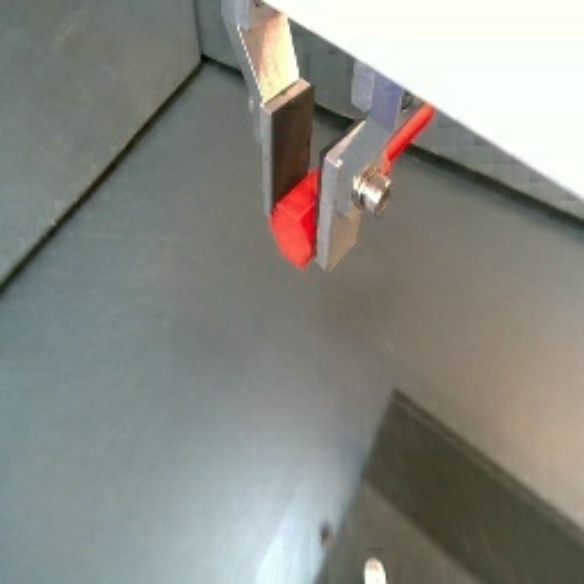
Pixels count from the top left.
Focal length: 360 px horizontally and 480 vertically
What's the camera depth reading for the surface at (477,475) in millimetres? Approx. 147 millimetres.
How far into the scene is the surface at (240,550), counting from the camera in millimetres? Approx. 179 millimetres.
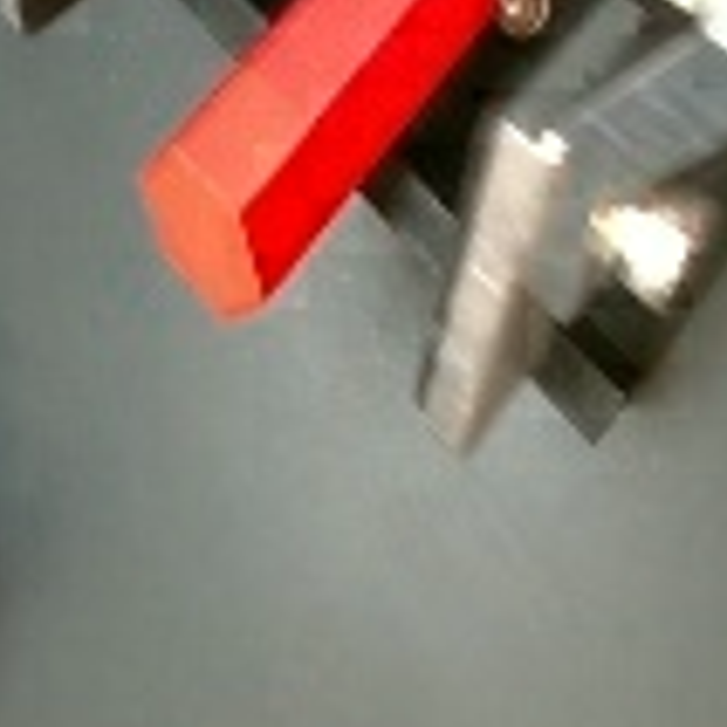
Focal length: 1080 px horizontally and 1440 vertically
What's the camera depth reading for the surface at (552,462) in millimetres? Approx. 213 millimetres.
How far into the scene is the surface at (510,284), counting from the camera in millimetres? Approx. 122 millimetres.
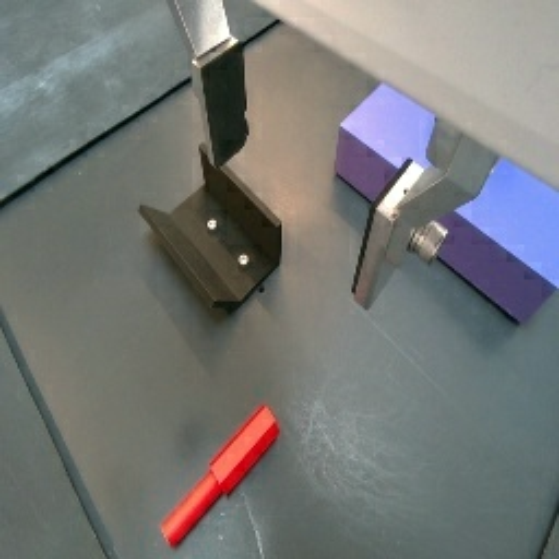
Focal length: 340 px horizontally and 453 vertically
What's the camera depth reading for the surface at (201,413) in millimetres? Approx. 292 millimetres.
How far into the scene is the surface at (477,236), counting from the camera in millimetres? Approx. 312 millimetres.
